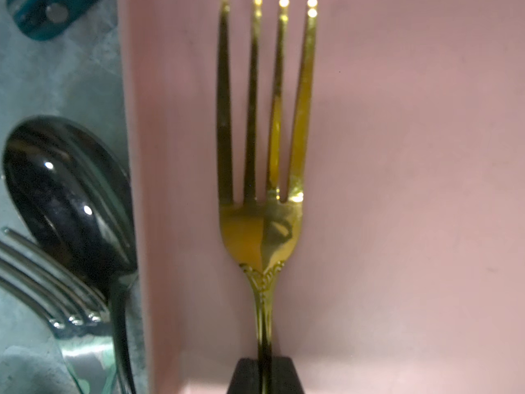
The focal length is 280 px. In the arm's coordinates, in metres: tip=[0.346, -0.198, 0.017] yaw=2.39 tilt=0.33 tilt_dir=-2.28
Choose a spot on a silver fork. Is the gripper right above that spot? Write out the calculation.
Silver fork: at (46, 279)
Spot straight below the gripper: (265, 367)
Offset right in the picture ≈ -0.080 m
Offset up in the picture ≈ 0.028 m
Picture right, in the arm's axes = (cos(yaw), sin(yaw)) = (cos(2.39), sin(2.39)) = (-0.731, 0.683)
Picture up, in the arm's axes = (-sin(yaw), cos(yaw)) = (-0.683, -0.731)
Move = offset right * picture right + offset up * picture up = -0.080 * (-0.731, 0.683) + 0.028 * (-0.683, -0.731) = (0.039, -0.075) m
Goal = tip + move = (0.346, -0.198) + (0.039, -0.075) = (0.385, -0.273) m
Length of the move = sqrt(0.039^2 + (-0.075)^2) = 0.085 m
Lined up (within 0.02 m)? 0.085 >= 0.02, so no
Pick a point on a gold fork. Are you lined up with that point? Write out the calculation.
Gold fork: at (265, 228)
Spot straight below the gripper: (265, 367)
Offset right in the picture ≈ 0.000 m
Offset up in the picture ≈ 0.047 m
Picture right, in the arm's axes = (cos(yaw), sin(yaw)) = (cos(2.39), sin(2.39)) = (-0.731, 0.683)
Picture up, in the arm's axes = (-sin(yaw), cos(yaw)) = (-0.683, -0.731)
Move = offset right * picture right + offset up * picture up = 0.000 * (-0.731, 0.683) + 0.047 * (-0.683, -0.731) = (-0.032, -0.034) m
Goal = tip + move = (0.346, -0.198) + (-0.032, -0.034) = (0.314, -0.232) m
Length of the move = sqrt((-0.032)^2 + (-0.034)^2) = 0.047 m
Lined up (within 0.02 m)? 0.047 >= 0.02, so no
